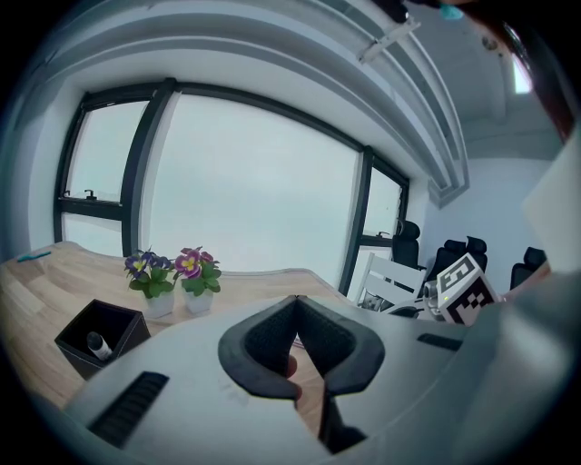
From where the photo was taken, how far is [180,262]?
232mm

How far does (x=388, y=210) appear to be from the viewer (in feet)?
4.508

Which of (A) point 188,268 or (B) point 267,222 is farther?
(B) point 267,222

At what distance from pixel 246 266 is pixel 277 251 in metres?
0.240

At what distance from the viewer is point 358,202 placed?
1.130 meters

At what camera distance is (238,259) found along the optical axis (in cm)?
86.3

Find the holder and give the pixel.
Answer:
(99, 337)

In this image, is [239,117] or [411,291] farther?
[239,117]

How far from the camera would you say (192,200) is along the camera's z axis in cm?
70.2

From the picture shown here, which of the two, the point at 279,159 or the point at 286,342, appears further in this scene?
the point at 279,159

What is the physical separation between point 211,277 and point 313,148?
105.3 centimetres

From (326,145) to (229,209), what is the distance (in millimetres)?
883

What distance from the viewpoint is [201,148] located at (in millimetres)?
669

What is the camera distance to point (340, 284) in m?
1.193

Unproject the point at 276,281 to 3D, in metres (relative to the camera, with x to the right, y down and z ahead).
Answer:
(-0.064, 0.196, 0.506)

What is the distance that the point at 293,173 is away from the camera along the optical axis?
3.014ft

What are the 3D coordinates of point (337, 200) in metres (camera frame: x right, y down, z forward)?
(0.370, -0.253, 1.095)

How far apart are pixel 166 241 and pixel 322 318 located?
39.55 inches
